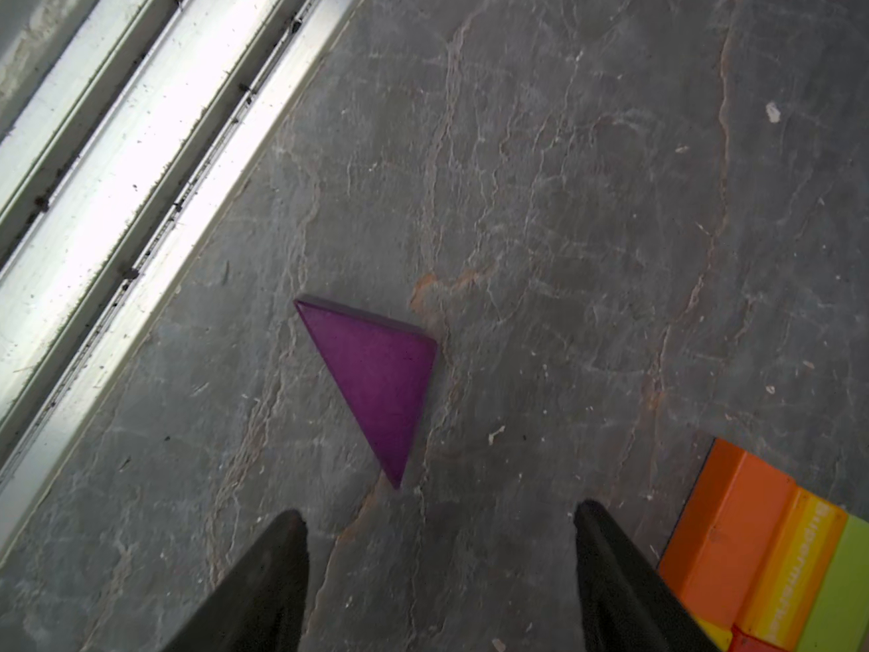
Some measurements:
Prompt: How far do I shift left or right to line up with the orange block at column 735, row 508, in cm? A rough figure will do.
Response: 11 centimetres right

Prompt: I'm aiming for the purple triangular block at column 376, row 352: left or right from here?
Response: Left

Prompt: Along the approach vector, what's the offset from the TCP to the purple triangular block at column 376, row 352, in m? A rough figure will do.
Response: Roughly 0.04 metres

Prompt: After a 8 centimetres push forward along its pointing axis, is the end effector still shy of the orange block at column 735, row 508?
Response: No

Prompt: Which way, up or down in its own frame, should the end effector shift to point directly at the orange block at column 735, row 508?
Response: Down

